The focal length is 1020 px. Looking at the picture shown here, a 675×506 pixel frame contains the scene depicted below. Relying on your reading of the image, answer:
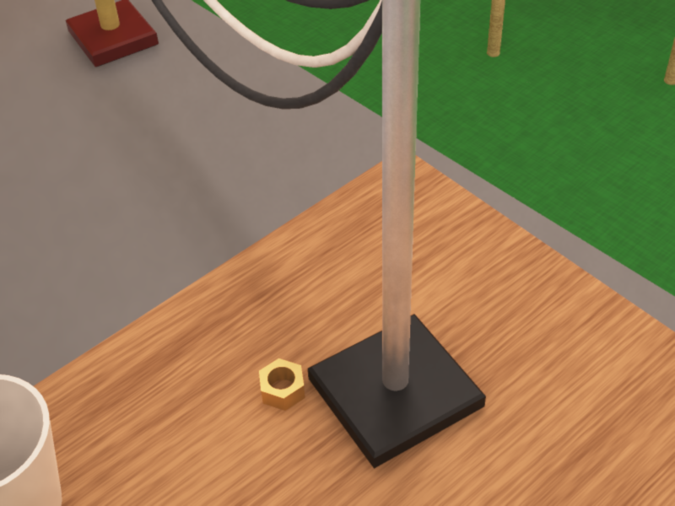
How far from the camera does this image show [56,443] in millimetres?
602

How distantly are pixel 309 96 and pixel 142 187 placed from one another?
252 mm

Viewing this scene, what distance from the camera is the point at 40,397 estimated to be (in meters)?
0.533

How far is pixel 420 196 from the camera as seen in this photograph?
733 millimetres

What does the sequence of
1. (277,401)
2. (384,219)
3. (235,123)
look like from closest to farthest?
(384,219) → (277,401) → (235,123)

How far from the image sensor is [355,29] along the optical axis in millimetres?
2321

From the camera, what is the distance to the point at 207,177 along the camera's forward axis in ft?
2.475

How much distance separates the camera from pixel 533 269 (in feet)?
2.239

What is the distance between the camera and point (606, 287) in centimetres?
66.9

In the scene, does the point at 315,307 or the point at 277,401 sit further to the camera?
the point at 315,307

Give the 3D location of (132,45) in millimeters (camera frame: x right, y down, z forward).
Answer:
(-172, -173, 853)

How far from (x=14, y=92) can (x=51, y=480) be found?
40.0 cm

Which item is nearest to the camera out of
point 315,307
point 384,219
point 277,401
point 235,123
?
point 384,219

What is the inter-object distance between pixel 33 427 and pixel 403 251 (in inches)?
8.89

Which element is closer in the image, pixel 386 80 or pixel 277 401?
pixel 386 80

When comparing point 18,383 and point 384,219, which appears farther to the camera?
point 18,383

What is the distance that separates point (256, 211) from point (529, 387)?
234 millimetres

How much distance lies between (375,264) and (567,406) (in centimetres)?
16.2

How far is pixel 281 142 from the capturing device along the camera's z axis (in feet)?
2.552

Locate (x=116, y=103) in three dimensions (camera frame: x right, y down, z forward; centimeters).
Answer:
(-17.7, -12.0, 81.7)

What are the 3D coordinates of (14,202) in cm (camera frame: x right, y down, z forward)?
(-23.5, -3.7, 74.3)

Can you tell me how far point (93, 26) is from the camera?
0.863 metres

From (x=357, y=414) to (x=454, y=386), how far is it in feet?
0.198
